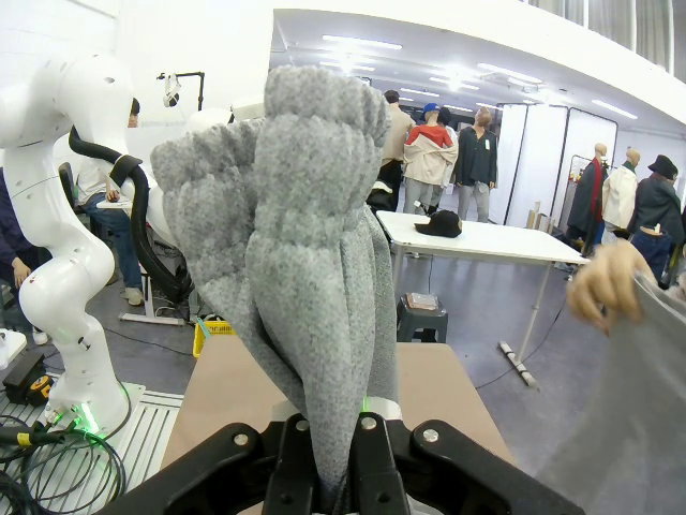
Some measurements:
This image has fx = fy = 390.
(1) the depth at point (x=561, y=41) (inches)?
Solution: 135 inches.
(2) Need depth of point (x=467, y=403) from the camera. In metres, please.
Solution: 0.73 metres.
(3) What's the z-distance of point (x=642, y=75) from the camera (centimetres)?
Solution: 347 centimetres.
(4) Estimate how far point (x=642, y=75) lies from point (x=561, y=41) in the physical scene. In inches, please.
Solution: 54 inches.
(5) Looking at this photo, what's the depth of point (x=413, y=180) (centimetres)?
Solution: 394 centimetres.
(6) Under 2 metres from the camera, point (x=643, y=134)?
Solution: No.
